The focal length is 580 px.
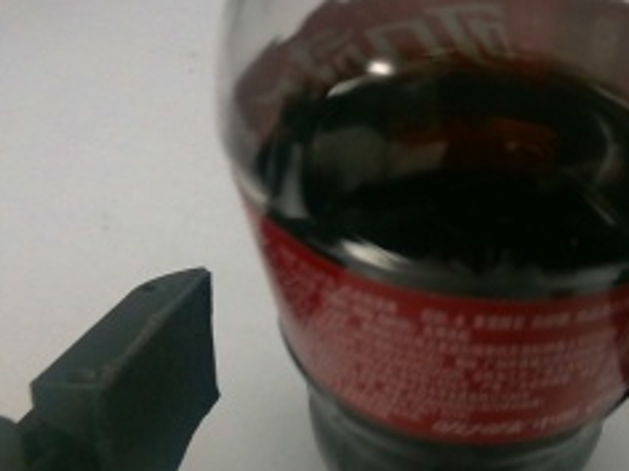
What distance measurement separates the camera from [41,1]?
33.7 cm

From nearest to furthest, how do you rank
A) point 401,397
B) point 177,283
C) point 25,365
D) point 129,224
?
point 401,397, point 177,283, point 25,365, point 129,224

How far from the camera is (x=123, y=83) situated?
0.268m

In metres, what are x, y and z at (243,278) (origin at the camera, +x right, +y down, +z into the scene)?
(-0.021, 0.013, 0.180)

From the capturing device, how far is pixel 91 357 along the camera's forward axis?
73 millimetres

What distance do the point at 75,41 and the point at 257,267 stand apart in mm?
186

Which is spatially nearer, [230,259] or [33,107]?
[230,259]

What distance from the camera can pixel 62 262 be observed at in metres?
0.197

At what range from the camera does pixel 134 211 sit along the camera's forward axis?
20.8 centimetres

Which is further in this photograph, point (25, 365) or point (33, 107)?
point (33, 107)

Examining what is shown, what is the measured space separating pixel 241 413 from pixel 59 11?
0.873 ft

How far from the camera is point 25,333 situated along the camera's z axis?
17.8 centimetres

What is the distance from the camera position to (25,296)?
0.189 m

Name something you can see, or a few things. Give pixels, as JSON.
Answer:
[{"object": "bottle", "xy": [486, 333]}]

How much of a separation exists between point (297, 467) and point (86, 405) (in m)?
0.081

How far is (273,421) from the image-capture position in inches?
5.75

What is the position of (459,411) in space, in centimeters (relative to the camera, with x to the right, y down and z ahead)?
(1.7, 2.0, 6.4)

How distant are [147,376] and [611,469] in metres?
0.106
